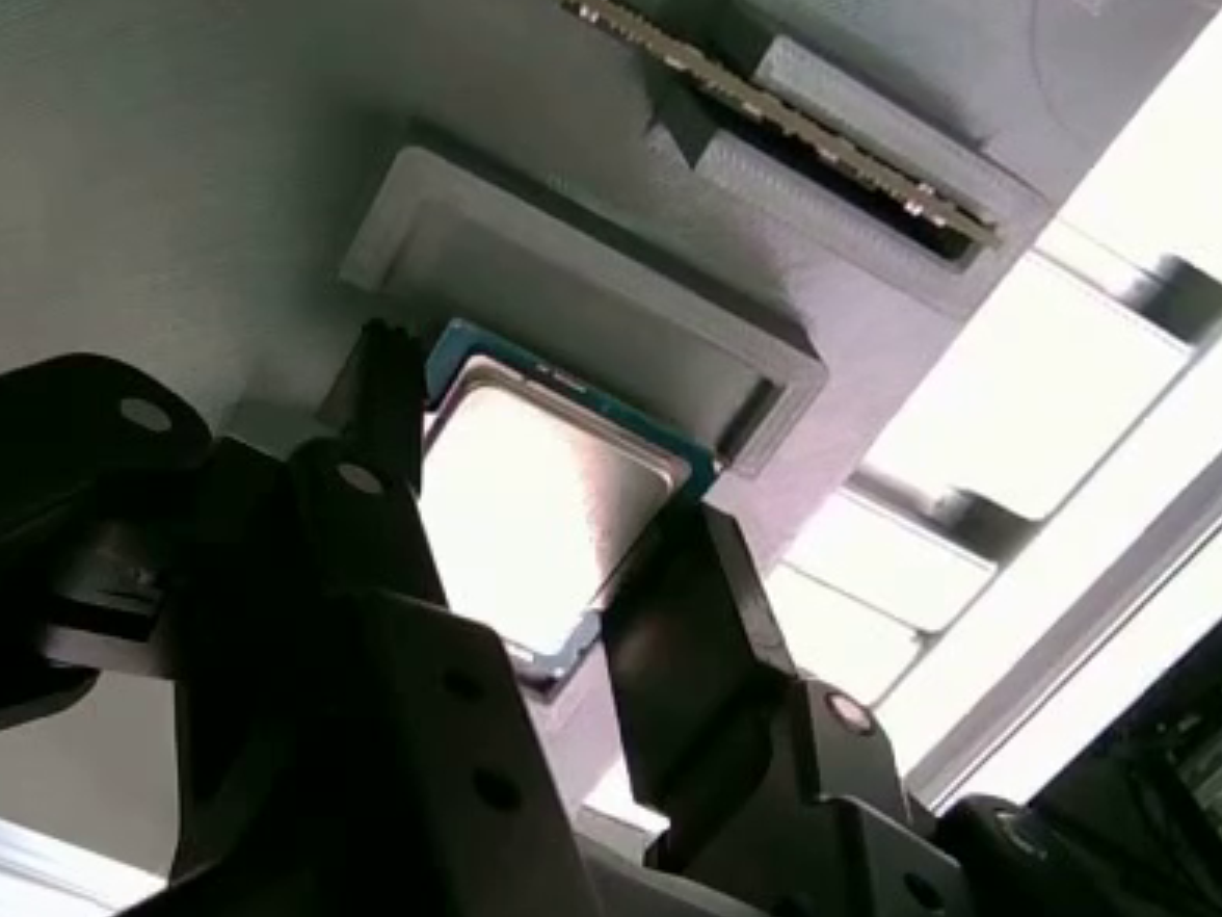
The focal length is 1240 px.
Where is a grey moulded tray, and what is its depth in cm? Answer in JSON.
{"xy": [462, 238], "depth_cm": 14.2}
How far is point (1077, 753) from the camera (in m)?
0.20
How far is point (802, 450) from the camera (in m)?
0.17
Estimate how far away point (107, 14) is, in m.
0.14
